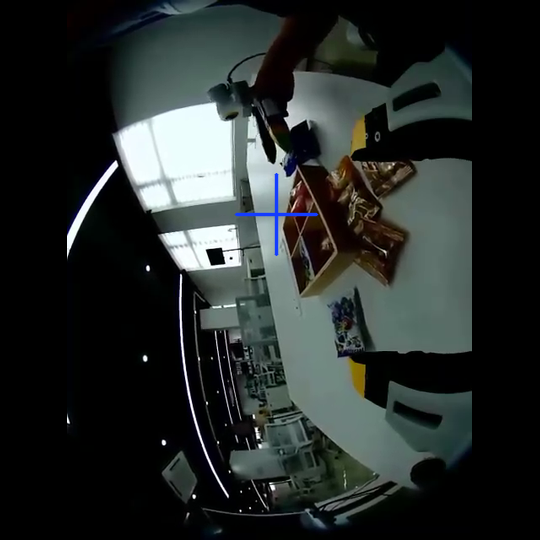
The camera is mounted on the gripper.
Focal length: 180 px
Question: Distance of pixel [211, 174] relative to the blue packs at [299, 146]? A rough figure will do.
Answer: 2.6 m

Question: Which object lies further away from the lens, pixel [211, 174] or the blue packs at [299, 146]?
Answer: Pixel [211, 174]

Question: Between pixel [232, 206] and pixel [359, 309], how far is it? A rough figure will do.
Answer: 3.1 m

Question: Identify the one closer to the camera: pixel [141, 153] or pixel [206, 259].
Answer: Pixel [141, 153]

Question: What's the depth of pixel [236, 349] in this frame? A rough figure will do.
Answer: 5.4 m

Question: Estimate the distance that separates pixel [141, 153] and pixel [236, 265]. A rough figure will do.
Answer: 3.6 m

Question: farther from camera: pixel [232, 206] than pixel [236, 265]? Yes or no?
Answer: No

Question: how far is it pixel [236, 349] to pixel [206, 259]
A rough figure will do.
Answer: 3.2 m

